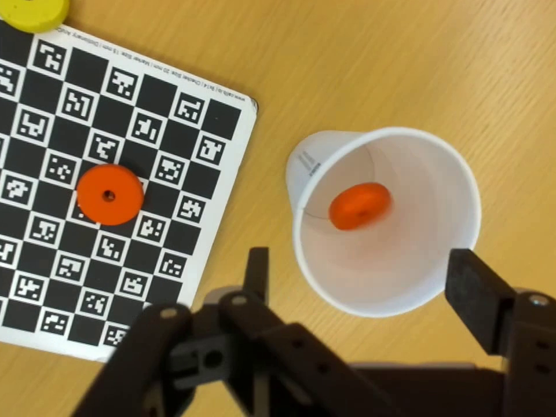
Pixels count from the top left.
Measured point to point, the orange coin at (359, 207) and the orange disc at (118, 187) are 0.15 m apart.
Measured point to point, point (291, 165) and point (349, 16) are 0.10 m apart.
Measured point to point, point (341, 125) and point (430, 110) are 0.06 m apart.
Measured point to point, point (111, 58) and point (377, 28) are 0.16 m apart.
From the lens, the orange disc at (118, 187) is about 0.25 m away.
The camera sees the orange coin at (359, 207) at a depth of 0.27 m.
The z-distance from the camera to point (430, 110) is 0.29 m.
Seen from the camera, point (111, 58) lies at a depth of 0.24 m.
